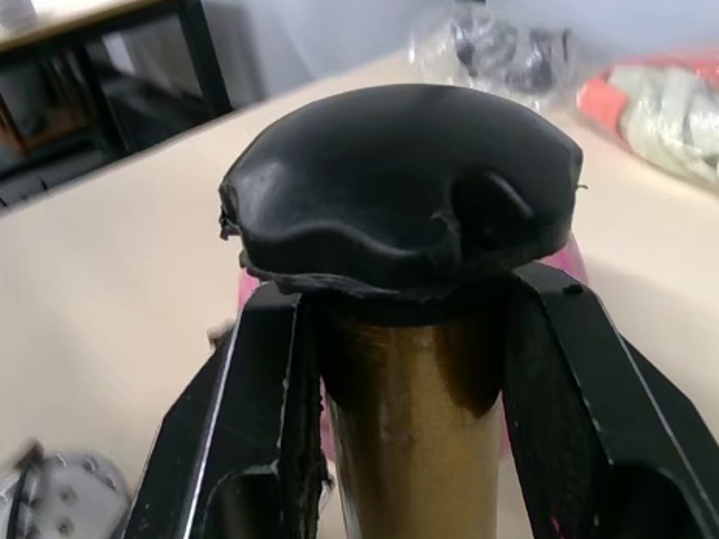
> What's the distance between the barrel at 412,421 and point 339,193 in cm? Round it. Answer in a sentence.
The segment joining the barrel at 412,421 and point 339,193 has a length of 4 centimetres.
> What is the depth value of the handle at 418,468 in cm? Round it. Answer in a sentence.
The handle at 418,468 lies at roughly 9 centimetres from the camera.
> Can you tell if point 359,429 is closer to the camera than point 348,241? Yes or no?
no
> How far is the barrel at 412,421 from me, looking through this camera in cm? Round it. Answer in a sentence.
The barrel at 412,421 appears at a camera distance of 9 centimetres.
> From this vantage point, how far off is point 404,311 in cm? Round it. Answer in a sentence.
From the viewpoint of this photo, point 404,311 is 8 centimetres away.
> Need depth of point 339,193 from the camera. Give it in cm. Round it. Answer in a sentence.
The range from the camera to point 339,193 is 7 centimetres.
